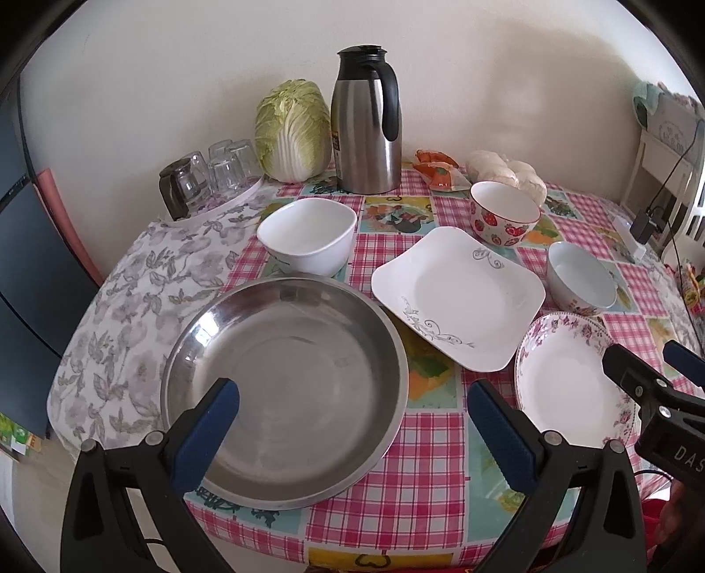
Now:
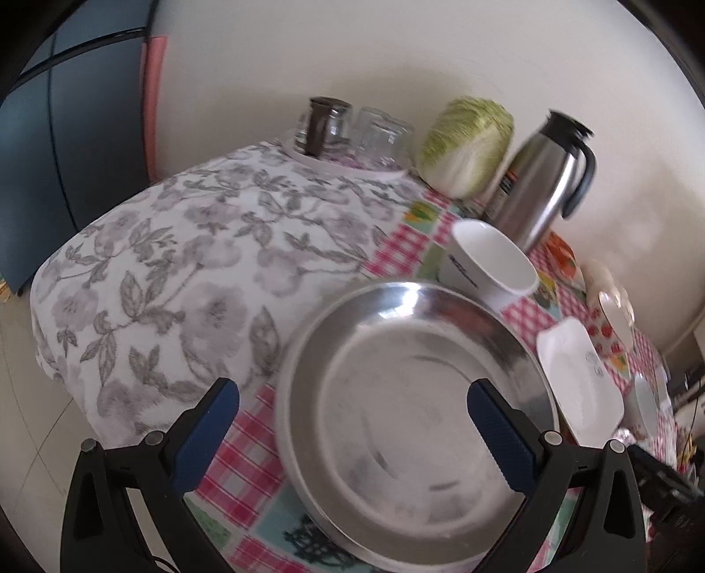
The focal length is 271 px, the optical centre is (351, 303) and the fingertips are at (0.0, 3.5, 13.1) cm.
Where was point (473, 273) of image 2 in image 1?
[279, 256]
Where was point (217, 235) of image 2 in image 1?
[132, 322]
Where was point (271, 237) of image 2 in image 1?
[161, 305]
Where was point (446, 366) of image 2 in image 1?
[279, 339]
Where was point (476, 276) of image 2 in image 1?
[282, 257]
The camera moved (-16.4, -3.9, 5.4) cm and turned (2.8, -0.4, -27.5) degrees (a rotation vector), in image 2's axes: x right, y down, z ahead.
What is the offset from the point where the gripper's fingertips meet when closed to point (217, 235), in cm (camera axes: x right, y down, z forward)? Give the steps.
In image 1: (132, 322)
Lens distortion: too large to triangulate
Estimated depth ≈ 26.2 cm
Right of the camera ≈ -14.5 cm
Down from the camera ≈ -7.3 cm
From the fingertips = (right, down, depth) − fingertips = (-14.5, -7.3, 26.2) − (0.0, 3.5, 13.1) = (-14.5, -10.8, 13.1) cm
Between the fingers? no
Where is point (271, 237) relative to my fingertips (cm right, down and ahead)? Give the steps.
In image 1: (161, 305)
Lens distortion: too large to triangulate
Estimated depth ≈ 27.8 cm
Right of the camera ≈ -8.7 cm
Down from the camera ≈ -7.0 cm
From the fingertips = (right, down, depth) − fingertips = (-8.7, -7.0, 27.8) − (0.0, 3.5, 13.1) = (-8.7, -10.5, 14.7) cm
Between the fingers? no
